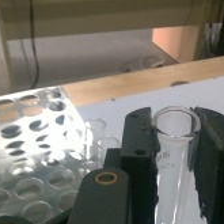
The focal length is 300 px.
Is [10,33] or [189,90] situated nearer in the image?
[189,90]

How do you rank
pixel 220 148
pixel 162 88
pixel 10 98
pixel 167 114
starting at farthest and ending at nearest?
pixel 162 88 → pixel 10 98 → pixel 167 114 → pixel 220 148

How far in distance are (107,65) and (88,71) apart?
0.504ft

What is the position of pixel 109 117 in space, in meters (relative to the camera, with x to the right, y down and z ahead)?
(-0.003, 0.008, 0.412)

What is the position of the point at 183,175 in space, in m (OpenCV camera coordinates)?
(0.025, 0.022, 0.099)

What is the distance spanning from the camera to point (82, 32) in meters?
1.58

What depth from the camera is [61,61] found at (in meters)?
2.04

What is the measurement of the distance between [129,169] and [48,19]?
4.978 ft

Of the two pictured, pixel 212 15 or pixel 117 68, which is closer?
pixel 212 15

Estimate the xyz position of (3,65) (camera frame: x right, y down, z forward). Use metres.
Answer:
(-0.697, -0.296, 2.010)

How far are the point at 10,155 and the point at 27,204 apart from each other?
5.5 cm

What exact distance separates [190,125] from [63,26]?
1521mm

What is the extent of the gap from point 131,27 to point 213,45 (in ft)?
1.76

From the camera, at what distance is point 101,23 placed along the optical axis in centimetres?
158.4

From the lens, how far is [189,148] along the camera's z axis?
9.5 centimetres

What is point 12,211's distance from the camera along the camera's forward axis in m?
0.20

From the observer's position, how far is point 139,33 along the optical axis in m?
2.54

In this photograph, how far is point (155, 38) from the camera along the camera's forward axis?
2.37 metres

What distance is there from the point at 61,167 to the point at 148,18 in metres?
1.55

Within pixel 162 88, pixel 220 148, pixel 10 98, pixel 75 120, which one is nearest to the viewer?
pixel 220 148

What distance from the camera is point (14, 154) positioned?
24.6 centimetres

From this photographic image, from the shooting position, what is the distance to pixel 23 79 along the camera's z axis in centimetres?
182.3

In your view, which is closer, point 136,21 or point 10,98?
point 10,98
